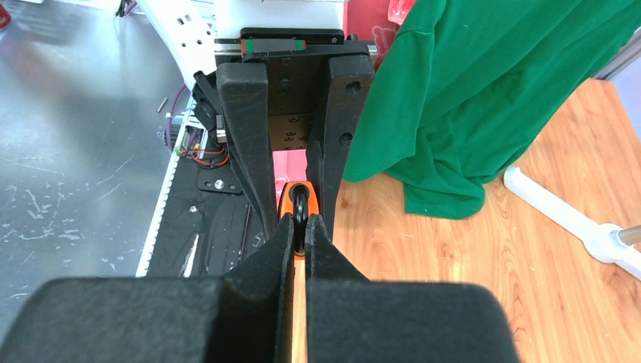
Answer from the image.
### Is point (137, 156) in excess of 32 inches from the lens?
no

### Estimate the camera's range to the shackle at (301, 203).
5.7 inches

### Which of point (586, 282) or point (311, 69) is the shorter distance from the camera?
point (311, 69)

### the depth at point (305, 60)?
5.8 inches

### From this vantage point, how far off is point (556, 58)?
17.1 inches

